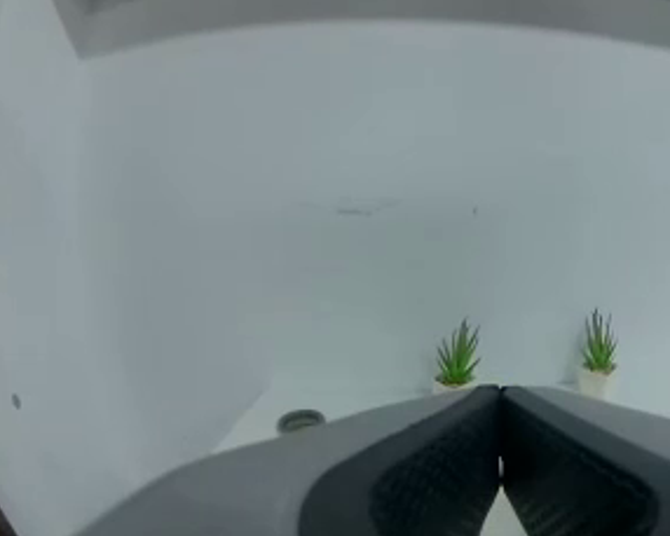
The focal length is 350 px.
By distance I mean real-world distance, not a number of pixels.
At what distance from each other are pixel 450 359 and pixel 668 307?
0.38 metres

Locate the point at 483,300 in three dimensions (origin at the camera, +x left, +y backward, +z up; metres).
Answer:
(-0.213, -0.496, -0.054)

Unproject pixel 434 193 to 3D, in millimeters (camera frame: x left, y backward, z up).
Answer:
(-137, -489, 107)

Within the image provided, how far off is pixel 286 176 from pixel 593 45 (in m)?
0.52

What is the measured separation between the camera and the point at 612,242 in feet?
1.36

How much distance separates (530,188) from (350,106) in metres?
0.29

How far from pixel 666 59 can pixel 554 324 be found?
49.0 centimetres

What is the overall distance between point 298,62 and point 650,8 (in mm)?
591

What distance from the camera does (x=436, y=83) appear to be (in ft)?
1.51

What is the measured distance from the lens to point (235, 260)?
1.988ft

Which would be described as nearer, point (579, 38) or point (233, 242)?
point (579, 38)

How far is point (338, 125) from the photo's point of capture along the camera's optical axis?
51.6 centimetres

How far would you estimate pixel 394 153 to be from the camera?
49.7 centimetres

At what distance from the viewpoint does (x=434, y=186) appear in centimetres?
48.7

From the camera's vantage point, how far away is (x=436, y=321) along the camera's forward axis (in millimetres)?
523

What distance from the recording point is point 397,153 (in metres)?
0.50

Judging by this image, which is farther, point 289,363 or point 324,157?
point 289,363

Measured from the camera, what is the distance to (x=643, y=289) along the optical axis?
41.2 cm

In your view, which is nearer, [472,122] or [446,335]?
[472,122]

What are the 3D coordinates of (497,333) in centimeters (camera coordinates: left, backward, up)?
(-23.7, -49.8, -10.7)

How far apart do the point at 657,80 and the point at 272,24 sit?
634 millimetres
